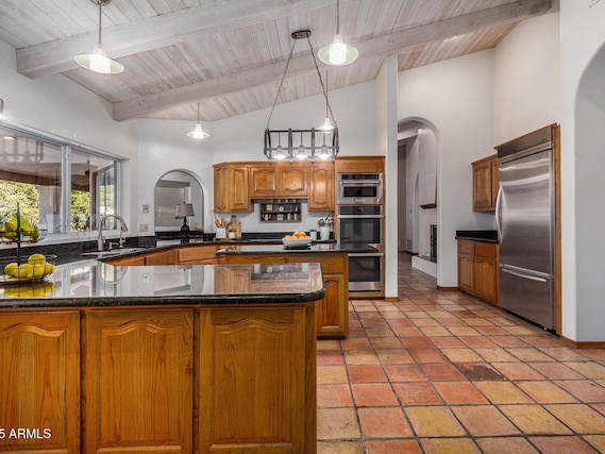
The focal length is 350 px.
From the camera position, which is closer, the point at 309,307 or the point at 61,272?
the point at 309,307

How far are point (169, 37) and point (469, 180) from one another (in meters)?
4.74

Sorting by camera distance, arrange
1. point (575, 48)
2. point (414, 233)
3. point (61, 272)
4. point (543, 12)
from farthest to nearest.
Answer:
point (414, 233) > point (543, 12) > point (575, 48) > point (61, 272)

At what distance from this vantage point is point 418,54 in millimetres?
5182

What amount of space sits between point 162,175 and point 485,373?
520 cm

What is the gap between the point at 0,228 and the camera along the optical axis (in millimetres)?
2099

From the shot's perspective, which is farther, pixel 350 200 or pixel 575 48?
pixel 350 200

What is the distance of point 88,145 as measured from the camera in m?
4.23

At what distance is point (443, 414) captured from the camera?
2.07 m

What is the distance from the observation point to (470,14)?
13.9ft

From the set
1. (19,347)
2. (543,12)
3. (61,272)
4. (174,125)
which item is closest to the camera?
(19,347)

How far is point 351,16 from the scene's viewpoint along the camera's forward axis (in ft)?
12.1

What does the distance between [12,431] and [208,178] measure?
4924 millimetres

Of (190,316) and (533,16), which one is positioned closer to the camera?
(190,316)

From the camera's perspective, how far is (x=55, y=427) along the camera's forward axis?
1.51 metres

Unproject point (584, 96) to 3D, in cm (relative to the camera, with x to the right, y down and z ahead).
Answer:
(255, -118, 307)

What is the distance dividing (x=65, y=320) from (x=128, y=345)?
0.91 ft

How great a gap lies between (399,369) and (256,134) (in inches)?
181

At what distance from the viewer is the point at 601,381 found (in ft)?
8.02

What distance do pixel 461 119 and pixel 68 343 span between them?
5877 mm

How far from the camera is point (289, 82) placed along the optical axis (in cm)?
509

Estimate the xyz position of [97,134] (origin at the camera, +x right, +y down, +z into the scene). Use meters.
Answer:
(-2.52, -1.14, 4.41)

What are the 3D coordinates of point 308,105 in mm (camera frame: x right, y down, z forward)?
(115, -2064, 5961)
